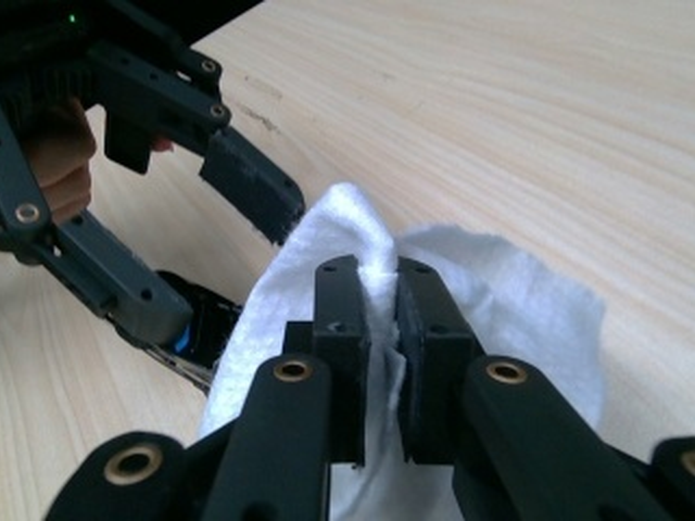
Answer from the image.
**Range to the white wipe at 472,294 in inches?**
4.5 in

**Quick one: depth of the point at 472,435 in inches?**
2.6 in

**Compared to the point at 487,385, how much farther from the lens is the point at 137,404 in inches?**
5.6 in

